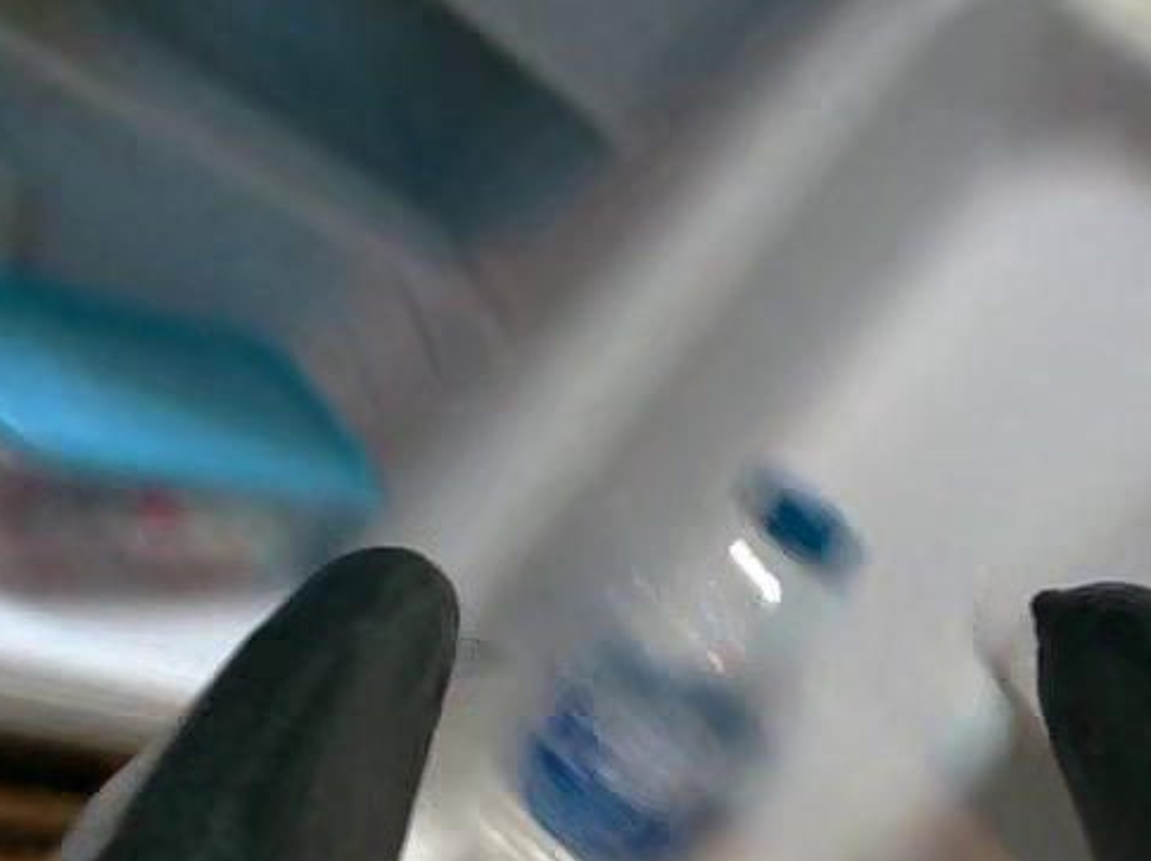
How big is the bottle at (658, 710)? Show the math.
True size ≈ 12.4 cm
Opposite edges: (574, 851), (794, 485)
Size in the image = sqrt((794 - 574)^2 + (851 - 485)^2) = 427 px
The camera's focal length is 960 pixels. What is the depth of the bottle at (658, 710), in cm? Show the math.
Distance = focal length * true size / size in the image = 960 * 12.4 / 427 = 27.9 cm
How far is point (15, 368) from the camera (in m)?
0.373
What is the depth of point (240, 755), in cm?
6.1
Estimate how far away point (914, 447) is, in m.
0.311
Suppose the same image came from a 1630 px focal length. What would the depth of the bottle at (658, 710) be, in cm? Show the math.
Distance = focal length * true size / size in the image = 1630 * 12.4 / 427 = 47.3 cm
